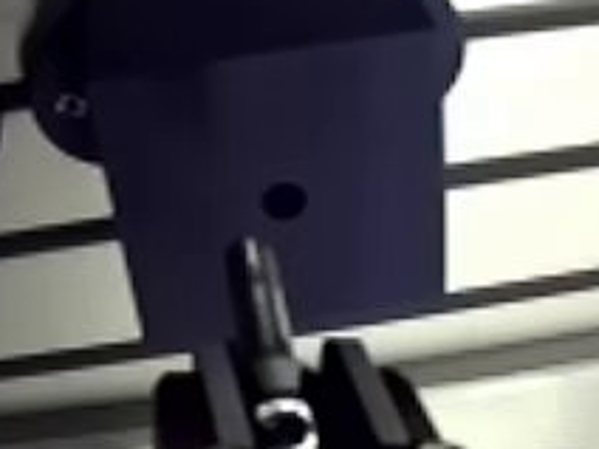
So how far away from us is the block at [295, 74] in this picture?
about 22.3 cm
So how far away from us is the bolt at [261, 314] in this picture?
about 19.1 cm
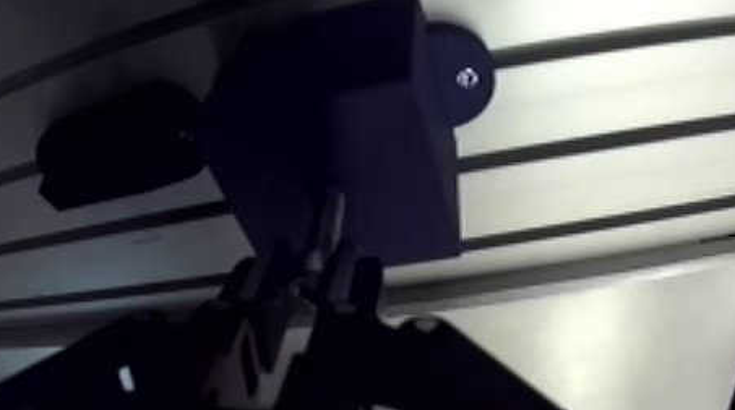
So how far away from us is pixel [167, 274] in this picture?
about 35.0 cm
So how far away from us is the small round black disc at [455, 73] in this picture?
about 23.8 cm
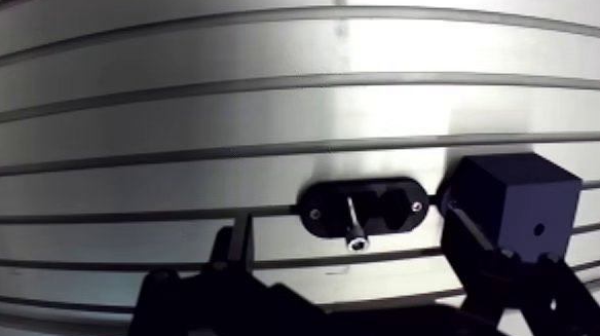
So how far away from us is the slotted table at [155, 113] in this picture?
about 28.2 cm
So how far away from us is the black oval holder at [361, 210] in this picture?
about 29.6 cm
